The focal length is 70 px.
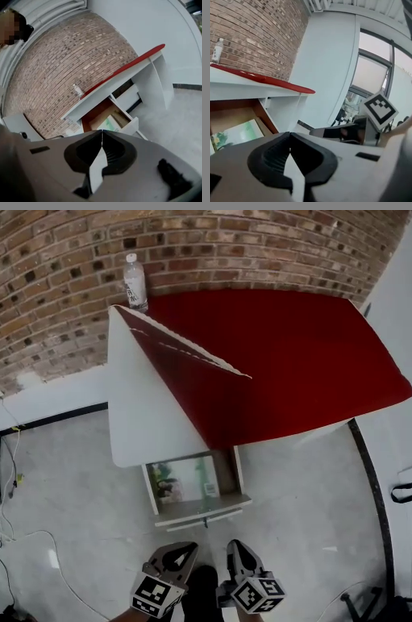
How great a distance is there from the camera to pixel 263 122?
34.4 centimetres

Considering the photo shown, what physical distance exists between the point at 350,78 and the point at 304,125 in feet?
3.971

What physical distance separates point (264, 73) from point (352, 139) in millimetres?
1093

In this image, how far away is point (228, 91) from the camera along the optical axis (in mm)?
154

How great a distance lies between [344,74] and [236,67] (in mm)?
1547

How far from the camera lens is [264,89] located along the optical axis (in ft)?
1.059

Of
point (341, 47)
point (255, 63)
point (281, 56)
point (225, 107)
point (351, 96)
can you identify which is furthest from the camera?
point (351, 96)

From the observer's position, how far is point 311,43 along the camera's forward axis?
1.305m

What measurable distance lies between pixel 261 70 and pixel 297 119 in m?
0.952

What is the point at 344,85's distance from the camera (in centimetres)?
127.4

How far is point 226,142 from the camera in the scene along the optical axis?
0.142 m

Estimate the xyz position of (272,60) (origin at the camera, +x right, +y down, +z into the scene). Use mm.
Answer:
(-523, -590, 881)

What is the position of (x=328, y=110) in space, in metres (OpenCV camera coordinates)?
(0.316, 0.173, 1.363)

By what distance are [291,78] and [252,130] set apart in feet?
4.502

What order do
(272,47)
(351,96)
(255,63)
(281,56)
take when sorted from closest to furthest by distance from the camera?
(255,63), (272,47), (281,56), (351,96)

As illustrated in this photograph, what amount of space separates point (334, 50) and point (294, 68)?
2.788 ft

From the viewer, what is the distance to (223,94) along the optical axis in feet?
0.452

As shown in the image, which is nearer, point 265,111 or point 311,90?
point 265,111

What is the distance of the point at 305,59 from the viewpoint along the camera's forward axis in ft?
4.492

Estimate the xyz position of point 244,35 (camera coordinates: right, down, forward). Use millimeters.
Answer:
(-596, -665, 374)

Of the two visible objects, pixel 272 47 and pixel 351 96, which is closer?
pixel 272 47

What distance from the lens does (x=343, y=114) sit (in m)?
1.459

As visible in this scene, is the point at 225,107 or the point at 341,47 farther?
the point at 341,47
